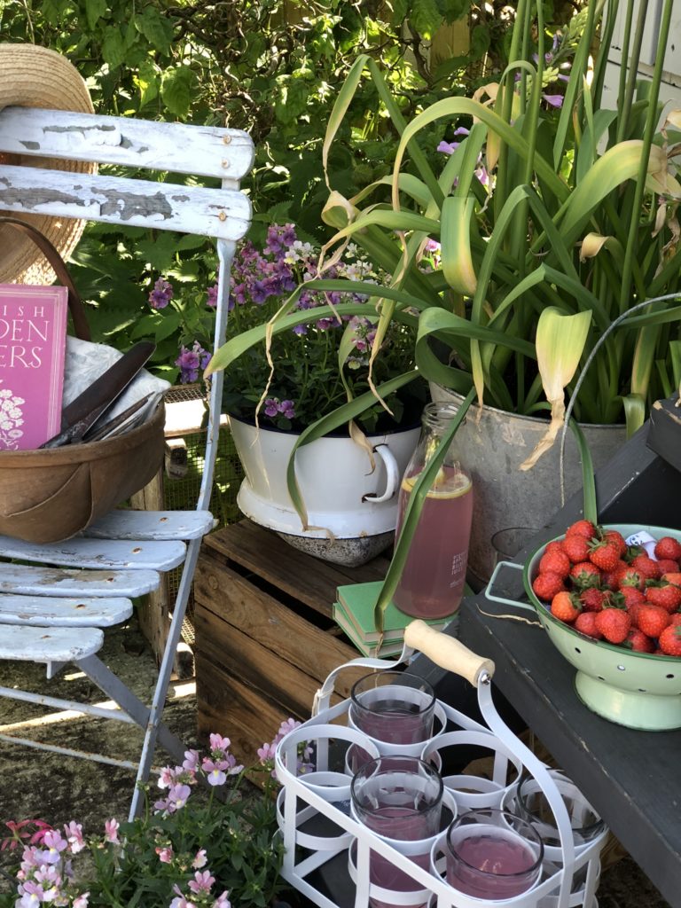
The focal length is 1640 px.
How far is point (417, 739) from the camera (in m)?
1.730
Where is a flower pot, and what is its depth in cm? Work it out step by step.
Location: (504, 474)
Opposite edges: (468, 551), (617, 425)
Apparent size = sqrt((617 - 468)^2 + (551 - 425)^2) = 195 px
True size ≈ 23.5 cm
Distance = focal length * true size / apparent size = 1640 * 23.5 / 195 = 197.6 cm
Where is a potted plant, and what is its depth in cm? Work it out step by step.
Location: (315, 393)
Opposite edges: (285, 224), (345, 562)
Apparent size = sqrt((345 - 285)^2 + (562 - 224)^2) = 343 px
True size ≈ 44.6 cm
Distance = focal length * true size / apparent size = 1640 * 44.6 / 343 = 213.2 cm
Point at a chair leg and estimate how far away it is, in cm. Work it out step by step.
Location: (165, 676)
Opposite edges: (133, 817), (195, 539)
Apparent size = sqrt((195 - 133)^2 + (817 - 539)^2) = 285 px
True size ≈ 37.3 cm
Distance = focal length * true size / apparent size = 1640 * 37.3 / 285 = 214.6 cm
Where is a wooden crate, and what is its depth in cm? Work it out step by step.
Location: (265, 633)
Opposite edges: (243, 762), (279, 538)
Apparent size = sqrt((279 - 243)^2 + (762 - 538)^2) = 227 px
True size ≈ 30.8 cm
Distance = focal length * true size / apparent size = 1640 * 30.8 / 227 = 222.5 cm
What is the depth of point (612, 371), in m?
1.956
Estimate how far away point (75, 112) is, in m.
2.279
